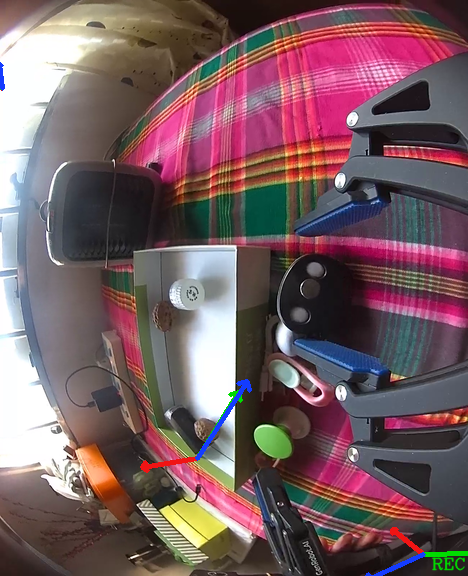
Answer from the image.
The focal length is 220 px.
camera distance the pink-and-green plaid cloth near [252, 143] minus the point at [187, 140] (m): -0.05
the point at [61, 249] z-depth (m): 0.17
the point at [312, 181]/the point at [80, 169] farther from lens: point at [80, 169]
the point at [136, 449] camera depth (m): 0.48
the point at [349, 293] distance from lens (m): 0.11
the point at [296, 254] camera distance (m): 0.14
